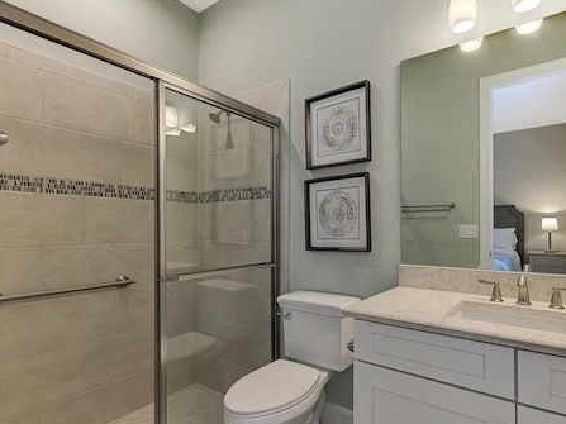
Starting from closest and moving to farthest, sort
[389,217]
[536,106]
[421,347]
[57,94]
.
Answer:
[421,347] → [536,106] → [389,217] → [57,94]

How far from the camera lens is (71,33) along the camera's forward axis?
131cm

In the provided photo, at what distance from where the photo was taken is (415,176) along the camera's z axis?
4.95 ft

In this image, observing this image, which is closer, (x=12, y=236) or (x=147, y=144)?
(x=12, y=236)

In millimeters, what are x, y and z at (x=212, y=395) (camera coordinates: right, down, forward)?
(-376, 1020, 1829)

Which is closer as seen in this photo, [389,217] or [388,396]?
[388,396]

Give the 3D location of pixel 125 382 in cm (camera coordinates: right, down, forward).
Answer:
(-93, 105, 210)

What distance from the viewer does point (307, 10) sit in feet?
6.58

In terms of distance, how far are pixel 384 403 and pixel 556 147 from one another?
1173mm

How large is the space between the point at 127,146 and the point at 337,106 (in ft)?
4.32

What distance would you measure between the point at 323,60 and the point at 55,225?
1720 mm

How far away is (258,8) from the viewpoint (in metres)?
2.29

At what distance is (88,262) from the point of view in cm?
199

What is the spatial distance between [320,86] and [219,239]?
1064mm

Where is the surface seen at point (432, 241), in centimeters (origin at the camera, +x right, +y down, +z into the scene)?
(72, 14, 145)

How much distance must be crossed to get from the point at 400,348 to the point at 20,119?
2038 millimetres

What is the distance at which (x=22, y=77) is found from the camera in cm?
182

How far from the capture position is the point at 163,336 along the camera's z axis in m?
1.57

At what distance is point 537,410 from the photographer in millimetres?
747

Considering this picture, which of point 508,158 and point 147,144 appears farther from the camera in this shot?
point 147,144

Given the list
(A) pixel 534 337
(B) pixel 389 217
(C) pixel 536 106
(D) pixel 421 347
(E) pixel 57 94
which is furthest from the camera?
(E) pixel 57 94

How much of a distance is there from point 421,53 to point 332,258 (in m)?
1.16

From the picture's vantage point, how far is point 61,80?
1.95 metres
